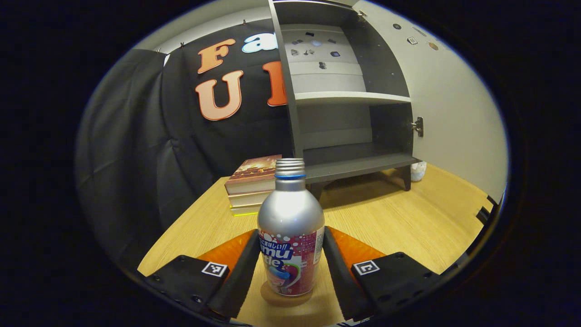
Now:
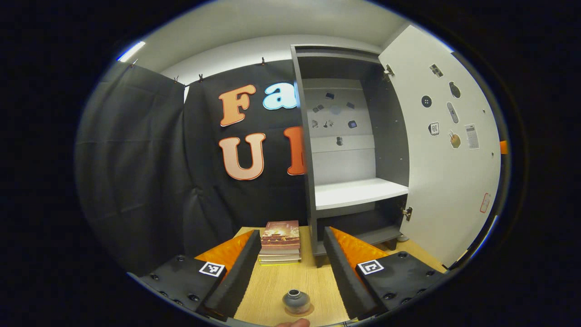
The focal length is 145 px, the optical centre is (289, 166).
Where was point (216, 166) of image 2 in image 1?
[193, 115]
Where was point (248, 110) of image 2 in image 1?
[227, 56]
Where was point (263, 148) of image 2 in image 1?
[241, 83]
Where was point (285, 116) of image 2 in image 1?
[264, 56]
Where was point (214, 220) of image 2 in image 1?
[192, 175]
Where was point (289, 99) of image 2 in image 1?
[269, 43]
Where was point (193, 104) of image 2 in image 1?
[172, 65]
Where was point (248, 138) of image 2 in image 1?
[224, 77]
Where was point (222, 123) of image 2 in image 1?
[199, 71]
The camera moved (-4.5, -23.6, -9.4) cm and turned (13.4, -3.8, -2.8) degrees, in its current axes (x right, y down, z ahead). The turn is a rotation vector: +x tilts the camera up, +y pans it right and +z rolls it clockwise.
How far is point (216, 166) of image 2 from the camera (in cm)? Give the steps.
In image 1: (193, 115)
Lens distortion: too large to triangulate
Depth: about 94.6 cm
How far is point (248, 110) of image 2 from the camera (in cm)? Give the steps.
In image 1: (227, 56)
Lens distortion: too large to triangulate
Depth: about 89.8 cm
